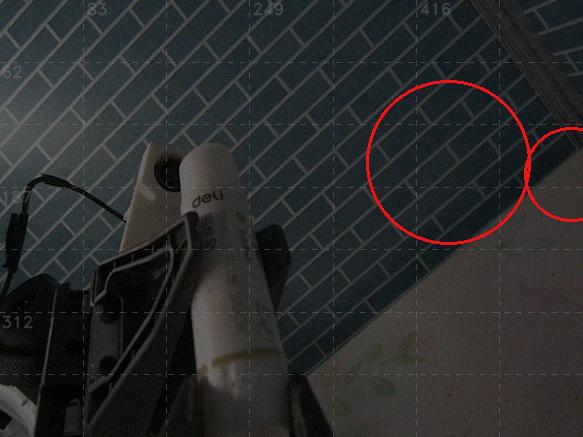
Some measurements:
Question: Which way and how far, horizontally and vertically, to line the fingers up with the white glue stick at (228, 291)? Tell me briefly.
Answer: Roughly 0.3 centimeters left and 1.7 centimeters up.

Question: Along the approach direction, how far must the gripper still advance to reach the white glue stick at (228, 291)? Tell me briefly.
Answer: That'd be 1.8 centimeters.

